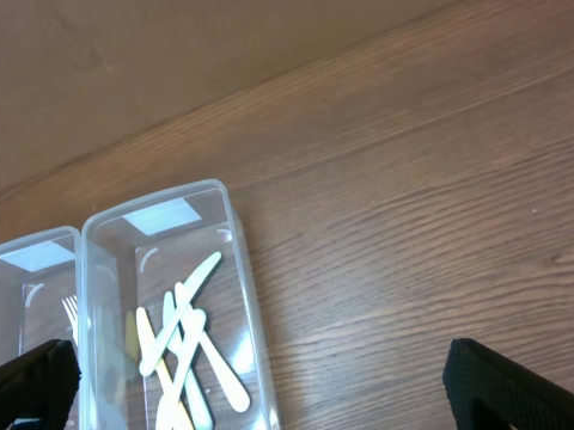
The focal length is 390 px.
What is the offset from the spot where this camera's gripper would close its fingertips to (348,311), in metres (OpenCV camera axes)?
(0.077, 0.076, 0.357)

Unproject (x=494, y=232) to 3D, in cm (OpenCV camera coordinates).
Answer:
(23.0, 1.9, 45.1)

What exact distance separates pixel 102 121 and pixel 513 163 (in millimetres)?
558

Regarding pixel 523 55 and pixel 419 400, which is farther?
pixel 523 55

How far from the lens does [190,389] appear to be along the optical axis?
442 millimetres

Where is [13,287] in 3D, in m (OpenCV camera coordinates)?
(-0.396, 0.105, 0.529)

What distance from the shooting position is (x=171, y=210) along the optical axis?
474mm

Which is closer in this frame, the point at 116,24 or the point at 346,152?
the point at 116,24

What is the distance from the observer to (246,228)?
51.4 centimetres

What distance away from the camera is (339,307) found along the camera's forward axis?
1.493ft

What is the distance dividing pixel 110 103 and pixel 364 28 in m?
0.381

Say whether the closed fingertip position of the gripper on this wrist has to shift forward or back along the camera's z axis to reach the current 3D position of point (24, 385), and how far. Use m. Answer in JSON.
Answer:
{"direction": "back", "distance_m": 0.023}

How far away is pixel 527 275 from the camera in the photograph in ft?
1.406

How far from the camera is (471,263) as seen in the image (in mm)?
444

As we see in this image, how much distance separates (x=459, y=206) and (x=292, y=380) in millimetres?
279

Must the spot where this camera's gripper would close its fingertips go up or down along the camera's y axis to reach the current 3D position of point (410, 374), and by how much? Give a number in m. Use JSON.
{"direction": "down", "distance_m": 0.133}

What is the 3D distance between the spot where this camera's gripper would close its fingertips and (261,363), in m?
0.367

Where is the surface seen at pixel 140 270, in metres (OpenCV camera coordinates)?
(-0.203, 0.077, 0.521)

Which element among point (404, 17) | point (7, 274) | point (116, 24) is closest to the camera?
point (116, 24)

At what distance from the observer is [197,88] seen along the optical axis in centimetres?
57.0

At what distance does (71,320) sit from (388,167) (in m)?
0.475

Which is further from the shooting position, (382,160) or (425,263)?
(382,160)

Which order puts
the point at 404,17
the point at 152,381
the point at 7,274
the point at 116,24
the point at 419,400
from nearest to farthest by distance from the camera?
the point at 419,400 < the point at 116,24 < the point at 152,381 < the point at 7,274 < the point at 404,17

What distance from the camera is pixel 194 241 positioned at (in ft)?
1.706

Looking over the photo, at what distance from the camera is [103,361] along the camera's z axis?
1.386 feet

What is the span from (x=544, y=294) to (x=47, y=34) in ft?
1.993

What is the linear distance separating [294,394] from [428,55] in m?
0.477
